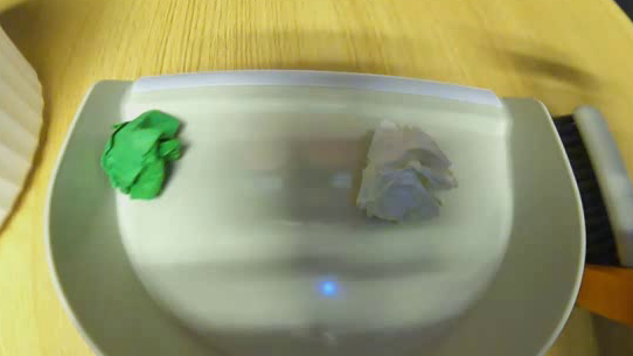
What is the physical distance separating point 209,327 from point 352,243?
7.2cm

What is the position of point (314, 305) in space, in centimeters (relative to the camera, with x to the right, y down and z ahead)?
(-0.1, 5.8, 14.3)

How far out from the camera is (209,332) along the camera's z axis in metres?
0.132

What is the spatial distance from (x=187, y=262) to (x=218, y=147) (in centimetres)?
6.0

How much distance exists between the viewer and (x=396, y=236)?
157 mm

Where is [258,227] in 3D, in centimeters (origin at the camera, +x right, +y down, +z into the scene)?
(-2.5, 2.3, 15.6)

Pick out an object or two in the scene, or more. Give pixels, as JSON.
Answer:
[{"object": "broom", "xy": [609, 176]}, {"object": "pale grey dustpan", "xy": [549, 280]}, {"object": "white crumpled paper", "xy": [404, 169]}, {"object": "green crumpled ball", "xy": [143, 154]}]

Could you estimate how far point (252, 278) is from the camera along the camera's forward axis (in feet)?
0.481

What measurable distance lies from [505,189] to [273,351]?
135 millimetres

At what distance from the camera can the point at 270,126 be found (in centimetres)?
17.1

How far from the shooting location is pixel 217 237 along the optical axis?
0.152 metres

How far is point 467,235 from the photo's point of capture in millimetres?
156

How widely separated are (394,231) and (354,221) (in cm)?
1.8

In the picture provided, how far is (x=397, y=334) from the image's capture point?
0.137 meters

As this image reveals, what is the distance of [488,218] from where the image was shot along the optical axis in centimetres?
15.9
